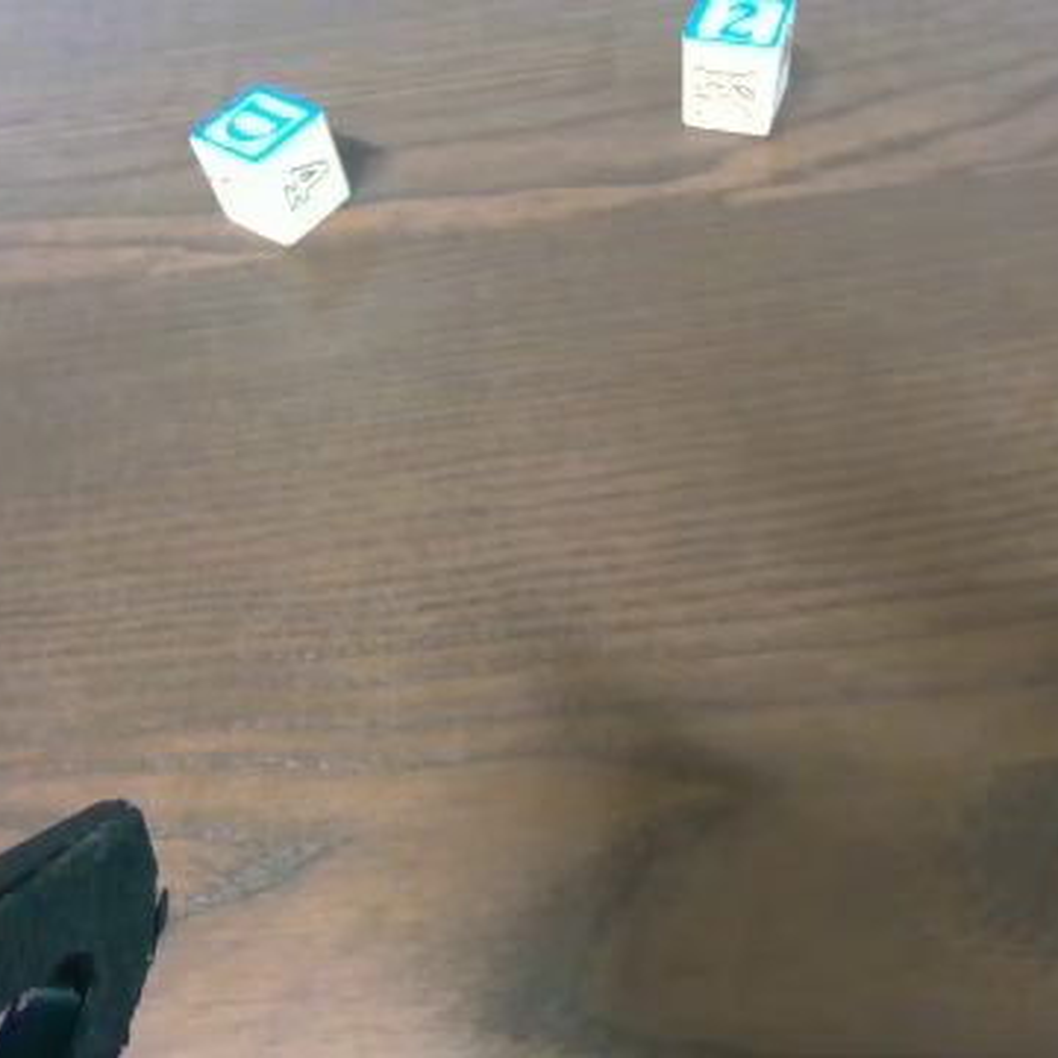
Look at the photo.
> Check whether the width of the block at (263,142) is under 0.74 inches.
No.
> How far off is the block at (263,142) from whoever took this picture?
Around 27.5 centimetres.
